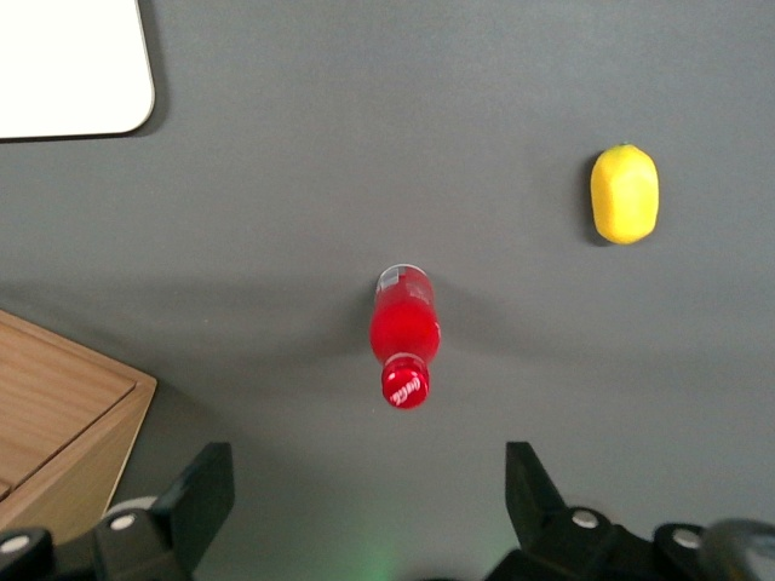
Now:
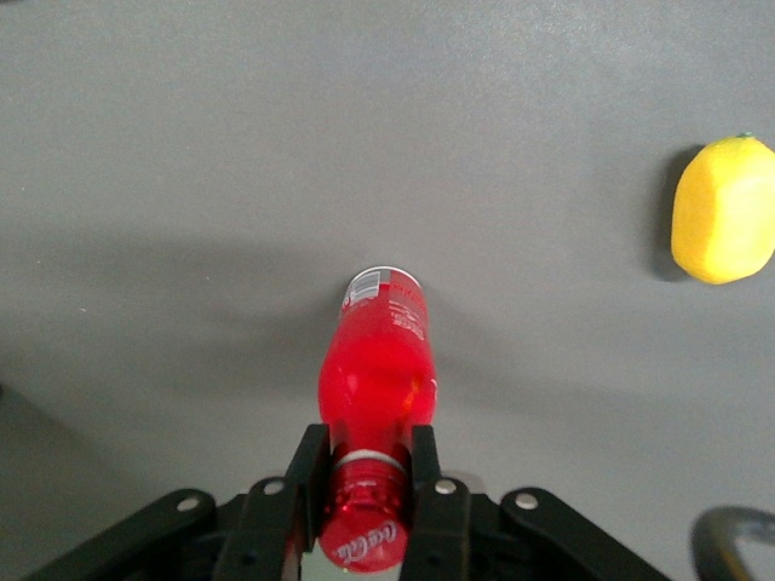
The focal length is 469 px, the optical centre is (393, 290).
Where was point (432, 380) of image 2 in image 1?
[436, 324]
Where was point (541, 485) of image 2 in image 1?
[538, 407]
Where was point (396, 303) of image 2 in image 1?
[410, 284]
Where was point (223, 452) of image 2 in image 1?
[307, 409]
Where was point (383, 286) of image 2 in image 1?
[401, 276]
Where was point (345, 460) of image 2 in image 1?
[389, 360]
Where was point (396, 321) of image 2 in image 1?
[411, 294]
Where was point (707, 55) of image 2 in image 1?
[594, 93]
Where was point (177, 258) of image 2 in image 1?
[263, 278]
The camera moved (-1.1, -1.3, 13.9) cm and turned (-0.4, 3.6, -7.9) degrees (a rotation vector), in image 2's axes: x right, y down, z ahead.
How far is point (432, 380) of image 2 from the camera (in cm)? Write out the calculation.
In image 1: (436, 324)
Lens distortion: small
Corrected for the turn = (436, 324) rotated by (0.4, -3.6, 7.9) degrees = (402, 324)
Parallax in y = 324 - 380 = -56 px
Pixels from centre = 324 - 290 = 34 px
Depth = (focal length × move down - pixels from centre × move ahead) / parallax = (469 × (-1.3) - 34 × 13.9) / (-56) = (-609.7 - 472.6) / (-56) = -1082.3 / (-56) = 19.3 cm
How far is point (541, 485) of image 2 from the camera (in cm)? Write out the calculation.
In image 1: (538, 407)
Lens distortion: small
Corrected for the turn = (538, 407) rotated by (0.4, -3.6, 7.9) degrees = (489, 418)
Parallax in y = 418 - 485 = -67 px
Pixels from centre = 418 - 290 = 128 px
Depth = (focal length × move down - pixels from centre × move ahead) / parallax = (469 × (-1.3) - 128 × 13.9) / (-67) = (-609.7 - 1779.2) / (-67) = -2388.9 / (-67) = 35.7 cm
